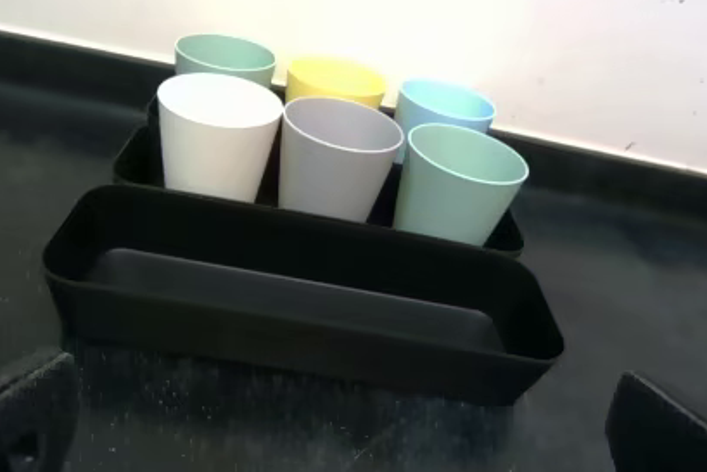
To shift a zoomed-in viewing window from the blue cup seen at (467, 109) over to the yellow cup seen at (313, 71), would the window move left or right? Left.
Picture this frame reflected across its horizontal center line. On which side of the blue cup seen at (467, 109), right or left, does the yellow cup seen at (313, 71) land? Left.
